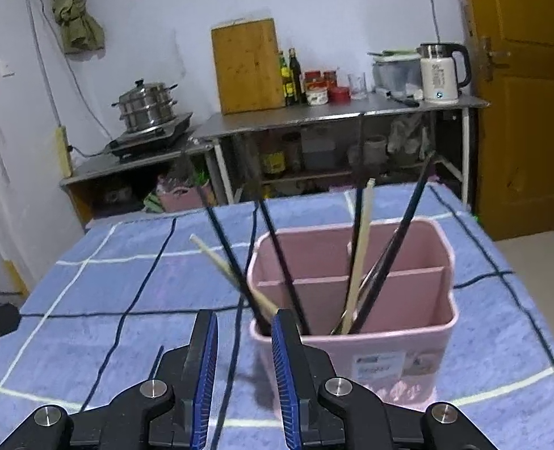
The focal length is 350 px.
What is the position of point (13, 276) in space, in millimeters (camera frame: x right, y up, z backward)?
(-1205, -233, -1260)

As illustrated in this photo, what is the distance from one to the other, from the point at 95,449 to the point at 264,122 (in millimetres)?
1351

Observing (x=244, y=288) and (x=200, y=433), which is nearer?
(x=200, y=433)

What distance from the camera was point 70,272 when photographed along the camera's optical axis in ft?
1.872

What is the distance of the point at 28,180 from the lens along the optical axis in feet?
3.829

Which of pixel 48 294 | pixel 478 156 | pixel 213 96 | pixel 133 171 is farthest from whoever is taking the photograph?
pixel 213 96

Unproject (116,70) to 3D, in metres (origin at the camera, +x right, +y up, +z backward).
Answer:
(-0.830, 0.832, -1.586)

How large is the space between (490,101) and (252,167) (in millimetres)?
1155

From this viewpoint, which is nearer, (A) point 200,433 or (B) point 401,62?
(A) point 200,433

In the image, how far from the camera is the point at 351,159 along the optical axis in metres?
1.637

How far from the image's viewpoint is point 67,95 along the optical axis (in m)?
1.414

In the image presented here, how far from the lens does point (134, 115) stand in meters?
1.379

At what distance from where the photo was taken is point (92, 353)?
0.379 meters

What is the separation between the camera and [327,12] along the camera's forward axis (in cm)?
143.6

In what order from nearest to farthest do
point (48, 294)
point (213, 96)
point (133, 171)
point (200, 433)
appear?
point (200, 433) → point (48, 294) → point (133, 171) → point (213, 96)

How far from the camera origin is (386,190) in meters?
0.630

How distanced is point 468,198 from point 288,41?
1.130m

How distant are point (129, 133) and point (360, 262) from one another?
1456 mm

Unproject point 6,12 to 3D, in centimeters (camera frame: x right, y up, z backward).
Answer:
(-112.2, 94.1, -94.3)

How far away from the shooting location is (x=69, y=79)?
1423 mm

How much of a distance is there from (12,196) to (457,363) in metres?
1.479

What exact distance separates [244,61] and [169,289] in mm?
1355

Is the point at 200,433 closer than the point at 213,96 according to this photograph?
Yes
